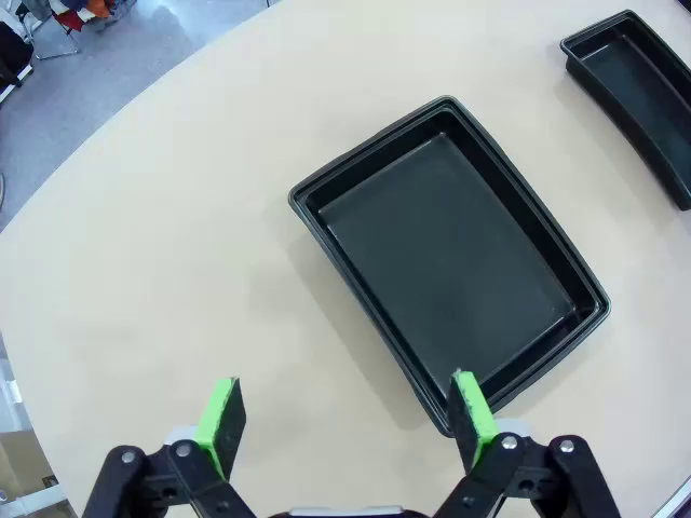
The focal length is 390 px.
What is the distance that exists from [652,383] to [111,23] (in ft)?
7.839

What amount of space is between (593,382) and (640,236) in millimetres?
121

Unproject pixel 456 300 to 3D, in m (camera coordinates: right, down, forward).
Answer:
(0.075, 0.025, 0.256)

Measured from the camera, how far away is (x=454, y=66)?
289mm

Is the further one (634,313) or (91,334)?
(91,334)

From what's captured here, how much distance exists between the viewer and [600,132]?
265 mm

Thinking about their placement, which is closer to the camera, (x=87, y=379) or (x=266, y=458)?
(x=266, y=458)

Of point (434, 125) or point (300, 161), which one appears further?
point (300, 161)

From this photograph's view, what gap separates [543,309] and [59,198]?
443 mm

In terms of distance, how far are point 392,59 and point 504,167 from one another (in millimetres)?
136

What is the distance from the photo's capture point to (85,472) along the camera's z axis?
26.4 centimetres

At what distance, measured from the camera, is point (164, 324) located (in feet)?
0.911

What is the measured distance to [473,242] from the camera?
0.856 feet

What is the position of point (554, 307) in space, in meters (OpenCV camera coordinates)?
(0.146, 0.030, 0.245)

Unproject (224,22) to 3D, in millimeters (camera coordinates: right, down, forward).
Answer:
(-520, -1037, 1390)

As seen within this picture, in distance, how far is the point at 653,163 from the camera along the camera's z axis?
24.4 cm

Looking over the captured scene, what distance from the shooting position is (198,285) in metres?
0.280

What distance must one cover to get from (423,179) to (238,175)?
0.465ft

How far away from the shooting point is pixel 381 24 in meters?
0.304

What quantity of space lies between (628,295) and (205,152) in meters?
0.356

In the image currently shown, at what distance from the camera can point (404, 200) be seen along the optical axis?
0.892 feet
